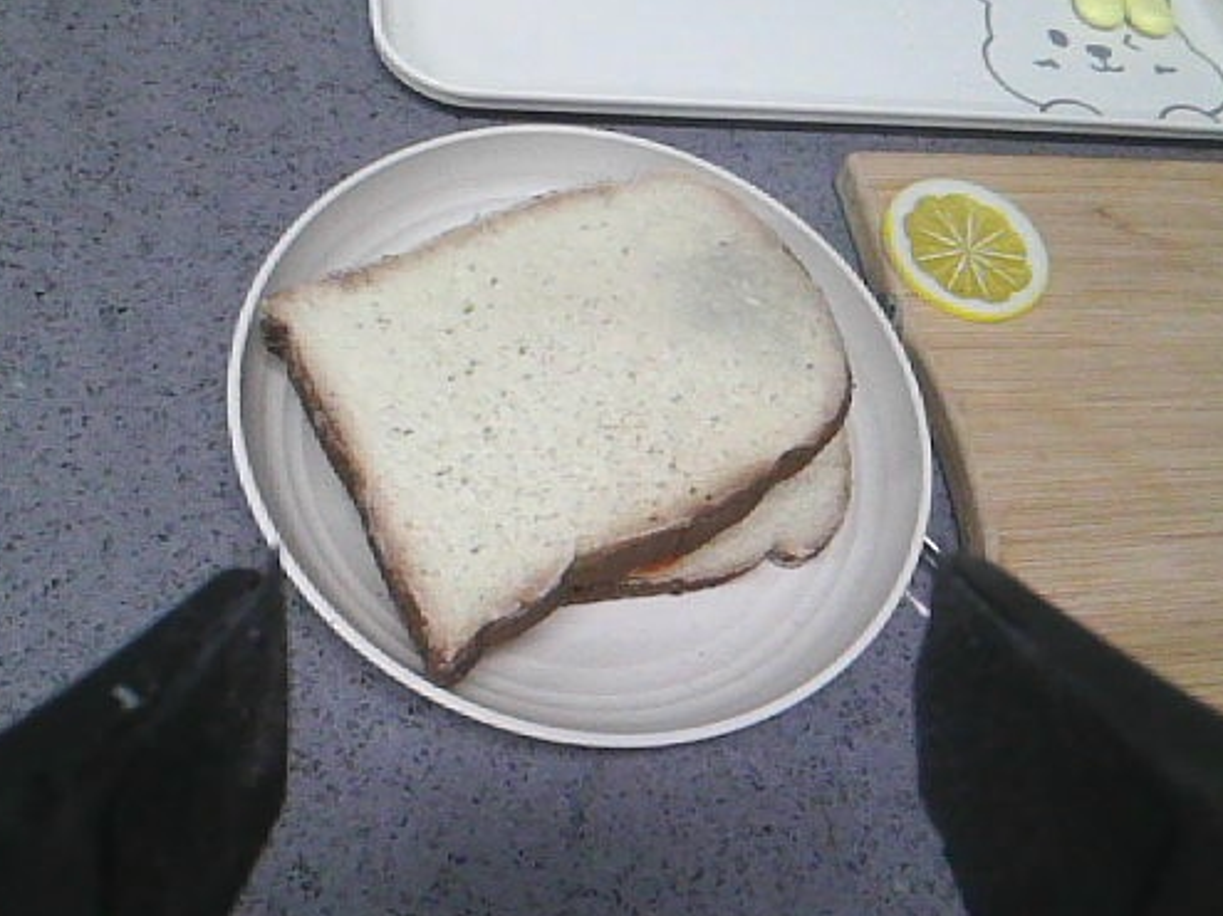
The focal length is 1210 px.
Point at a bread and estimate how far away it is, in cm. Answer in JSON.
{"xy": [550, 397], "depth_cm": 30.8}
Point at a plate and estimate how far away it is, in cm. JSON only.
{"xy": [637, 672], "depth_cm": 31.9}
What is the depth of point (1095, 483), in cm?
37.3
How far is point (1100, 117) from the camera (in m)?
0.48
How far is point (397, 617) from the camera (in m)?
0.31
